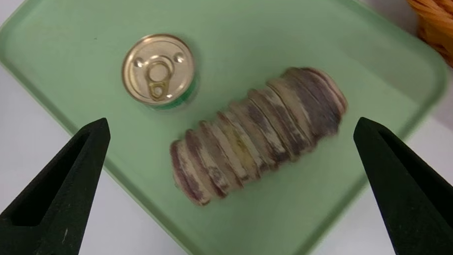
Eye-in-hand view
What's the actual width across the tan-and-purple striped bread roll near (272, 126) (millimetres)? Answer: 64mm
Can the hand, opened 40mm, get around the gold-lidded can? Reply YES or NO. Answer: NO
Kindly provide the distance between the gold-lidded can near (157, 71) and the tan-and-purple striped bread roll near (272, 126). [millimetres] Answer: 110mm
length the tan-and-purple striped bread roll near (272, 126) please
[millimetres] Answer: 152mm
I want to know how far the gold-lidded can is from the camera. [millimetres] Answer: 282mm
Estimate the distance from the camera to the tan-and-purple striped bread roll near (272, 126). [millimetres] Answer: 250mm
